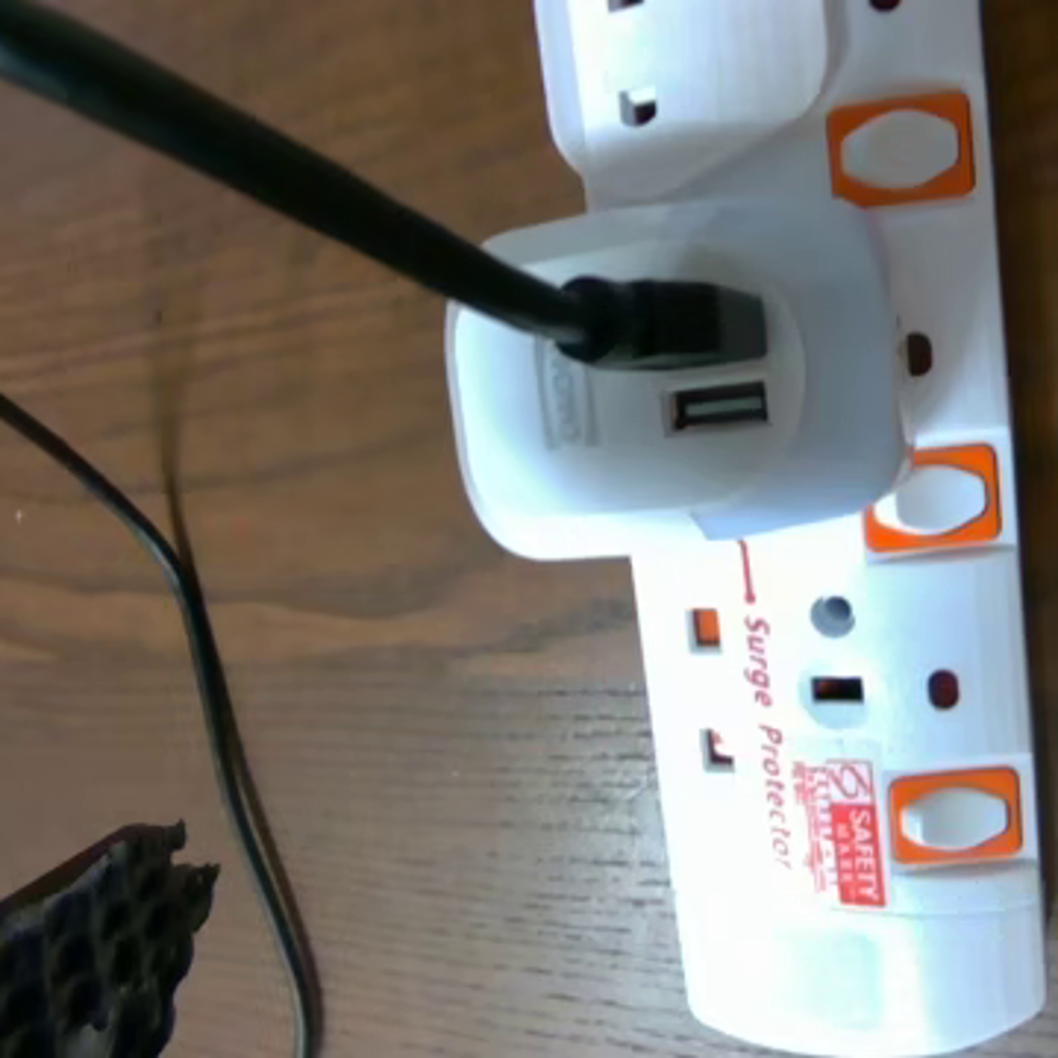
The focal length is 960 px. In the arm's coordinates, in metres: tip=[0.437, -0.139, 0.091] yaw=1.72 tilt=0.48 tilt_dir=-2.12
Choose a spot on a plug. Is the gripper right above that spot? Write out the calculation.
Plug: pixel (727, 445)
Where the gripper would land: (786, 674)
Error right in the picture ~ -0.001 m
Error up in the picture ~ 0.041 m
Picture right, in the arm's axes = (cos(yaw), sin(yaw)) = (cos(1.72), sin(1.72)) = (-0.149, 0.989)
Picture up, in the arm's axes = (-sin(yaw), cos(yaw)) = (-0.989, -0.149)
Move = error right * picture right + error up * picture up = -0.001 * (-0.149, 0.989) + 0.041 * (-0.989, -0.149) = (-0.040, -0.007) m
Target = tip + move = (0.437, -0.139) + (-0.040, -0.007) = (0.397, -0.146) m
Length of the move = sqrt((-0.040)**2 + (-0.007)**2) = 0.041 m
Lined up (within 0.02 m)? 0.041 >= 0.02, so no
